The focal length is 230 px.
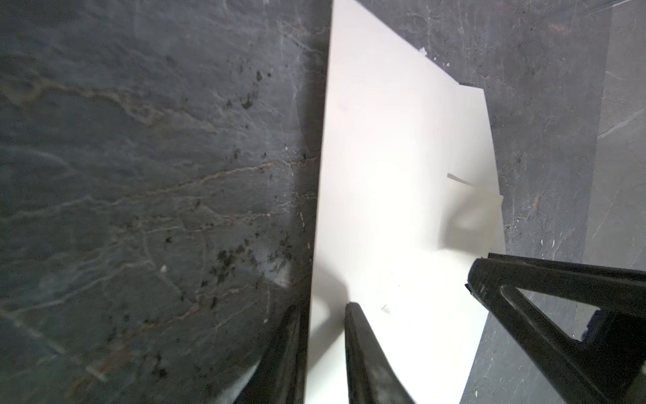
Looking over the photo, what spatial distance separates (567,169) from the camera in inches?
11.78

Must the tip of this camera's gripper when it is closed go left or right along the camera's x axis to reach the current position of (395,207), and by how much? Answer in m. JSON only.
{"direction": "right", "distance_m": 0.038}

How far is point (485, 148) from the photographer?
171 mm

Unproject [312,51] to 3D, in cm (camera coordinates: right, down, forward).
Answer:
(-0.4, -5.3, 9.1)

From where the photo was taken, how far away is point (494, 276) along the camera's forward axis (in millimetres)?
113

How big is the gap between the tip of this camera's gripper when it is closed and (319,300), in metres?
0.009

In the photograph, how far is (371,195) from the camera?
0.109m

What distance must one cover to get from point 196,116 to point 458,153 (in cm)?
14.9

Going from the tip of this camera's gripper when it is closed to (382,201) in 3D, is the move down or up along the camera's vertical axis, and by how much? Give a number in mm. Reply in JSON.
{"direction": "up", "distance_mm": 46}

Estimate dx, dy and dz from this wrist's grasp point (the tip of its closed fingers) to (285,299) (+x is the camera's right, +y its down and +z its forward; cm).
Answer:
(-1.5, -0.9, 0.0)

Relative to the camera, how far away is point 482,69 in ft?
0.539

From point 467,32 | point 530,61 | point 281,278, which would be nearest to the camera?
point 281,278

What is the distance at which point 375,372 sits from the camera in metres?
0.064

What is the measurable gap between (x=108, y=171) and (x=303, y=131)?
0.062 metres

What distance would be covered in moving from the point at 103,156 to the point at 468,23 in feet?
0.671

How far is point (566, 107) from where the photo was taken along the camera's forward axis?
281 millimetres

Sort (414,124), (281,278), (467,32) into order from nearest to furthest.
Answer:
(281,278), (414,124), (467,32)

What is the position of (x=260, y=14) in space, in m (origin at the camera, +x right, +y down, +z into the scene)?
(-0.022, -0.059, 0.081)

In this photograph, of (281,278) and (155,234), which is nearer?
(155,234)

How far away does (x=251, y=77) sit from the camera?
0.081 meters

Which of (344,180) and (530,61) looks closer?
(344,180)

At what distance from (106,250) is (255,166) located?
0.048m

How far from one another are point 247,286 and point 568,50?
1.370 ft

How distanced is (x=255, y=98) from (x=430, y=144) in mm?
99

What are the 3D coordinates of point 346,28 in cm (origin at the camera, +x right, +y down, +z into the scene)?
(1.0, -6.6, 9.7)

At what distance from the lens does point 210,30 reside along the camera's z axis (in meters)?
0.073

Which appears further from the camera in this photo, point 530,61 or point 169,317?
point 530,61
